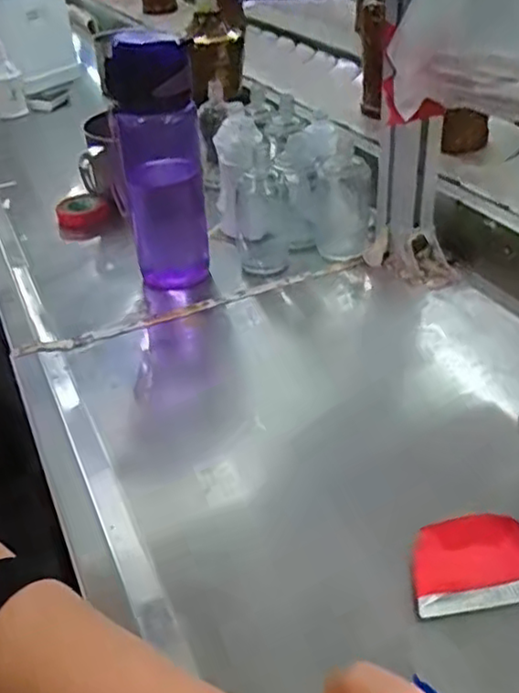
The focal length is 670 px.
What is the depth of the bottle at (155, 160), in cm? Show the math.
Endpoints: (139, 30), (176, 290)
Real span ≈ 24.9 cm
Span in the image = √((176 - 139)² + (290 - 30)²) = 263 px
Distance from the camera = focal length × real span / span in the image = 670 × 24.9 / 263 = 63.4 cm
